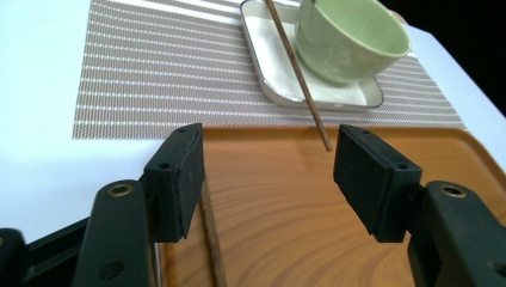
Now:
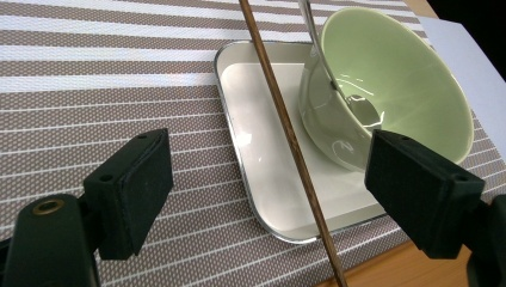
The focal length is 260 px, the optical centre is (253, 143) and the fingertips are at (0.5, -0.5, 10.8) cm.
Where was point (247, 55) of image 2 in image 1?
[262, 11]
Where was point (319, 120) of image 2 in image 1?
[312, 43]
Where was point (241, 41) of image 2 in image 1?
[258, 0]
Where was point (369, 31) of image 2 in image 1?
out of view
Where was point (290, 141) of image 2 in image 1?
[291, 59]
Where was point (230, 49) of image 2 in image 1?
[250, 4]
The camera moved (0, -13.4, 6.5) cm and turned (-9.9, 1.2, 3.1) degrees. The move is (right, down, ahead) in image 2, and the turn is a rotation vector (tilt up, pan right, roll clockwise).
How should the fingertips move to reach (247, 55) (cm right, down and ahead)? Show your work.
Match in image 1: (262, 11)
Lens distortion: small
Corrected for the turn = (262, 11) rotated by (9.9, -1.2, -3.1) degrees = (248, -52)
Parallax in y = -52 - 55 = -107 px
Pixels from centre = -52 - 143 = -195 px
Depth = (focal length * move down - pixels from centre * move ahead) / parallax = (260 * (-13.4) - (-195) * 6.5) / (-107) = (-3484 - (-1267.5)) / (-107) = -2216.5 / (-107) = 20.7 cm
Right of the camera = (x - centre x) * depth / focal length = (247 - 253) * 20.7 / 260 = -0.5 cm
Down from the camera = (y - centre y) * depth / focal length = (55 - 143) * 20.7 / 260 = -7.0 cm
Offset = (right, down, depth) - fingertips = (-0.5, -7.0, 20.7) - (0.5, -0.5, 10.8) = (-1.0, -6.5, 9.9) cm
Between the fingers? no
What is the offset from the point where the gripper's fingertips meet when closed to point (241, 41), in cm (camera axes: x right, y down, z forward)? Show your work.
Match in image 1: (258, 0)
Lens distortion: small
Corrected for the turn = (258, 0) rotated by (9.9, -1.2, -3.1) degrees = (243, -65)
Parallax in y = -65 - 41 = -106 px
Pixels from centre = -65 - 143 = -208 px
Depth = (focal length * move down - pixels from centre * move ahead) / parallax = (260 * (-13.4) - (-208) * 6.5) / (-106) = (-3484 - (-1352)) / (-106) = -2132 / (-106) = 20.1 cm
Right of the camera = (x - centre x) * depth / focal length = (241 - 253) * 20.1 / 260 = -0.9 cm
Down from the camera = (y - centre y) * depth / focal length = (41 - 143) * 20.1 / 260 = -7.9 cm
Offset = (right, down, depth) - fingertips = (-0.9, -7.9, 20.1) - (0.5, -0.5, 10.8) = (-1.4, -7.4, 9.3) cm
Between the fingers? no
